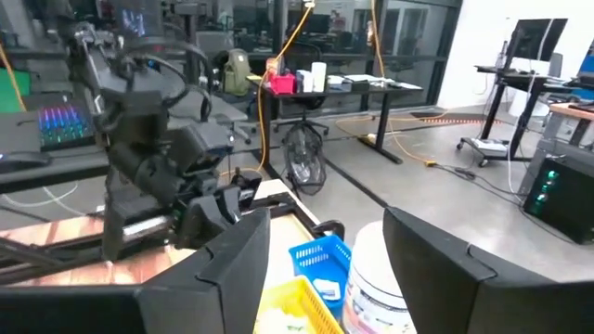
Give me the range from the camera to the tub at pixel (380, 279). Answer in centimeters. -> Somewhere near 35.1 cm.
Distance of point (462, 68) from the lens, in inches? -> Somewhere near 194.4 in.
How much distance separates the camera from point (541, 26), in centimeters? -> Its depth is about 274.0 cm.
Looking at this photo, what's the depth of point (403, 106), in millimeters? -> Its depth is about 5119 mm.
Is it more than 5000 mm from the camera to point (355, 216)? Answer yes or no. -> no
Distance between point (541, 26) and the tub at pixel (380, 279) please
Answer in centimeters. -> Close to 349.2 cm.
